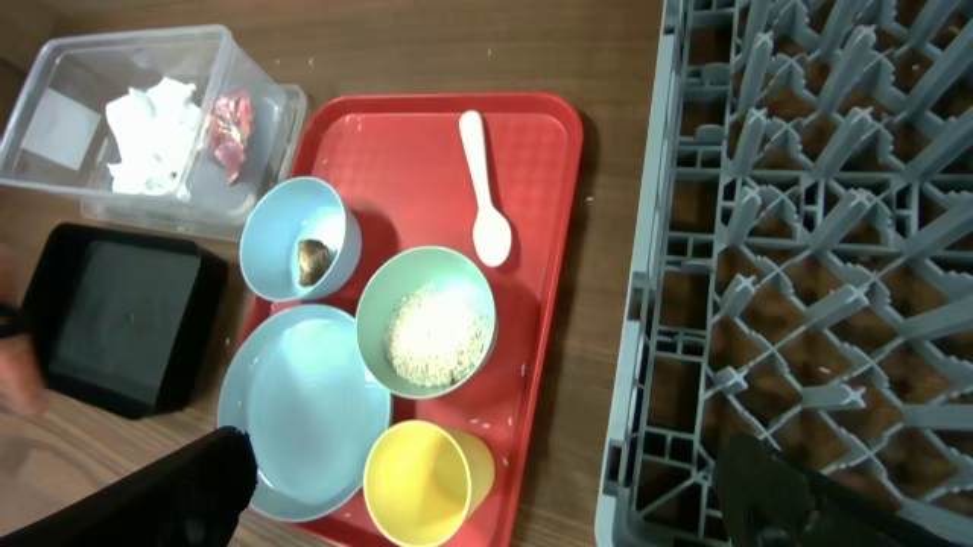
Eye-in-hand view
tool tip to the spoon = 33.7 cm
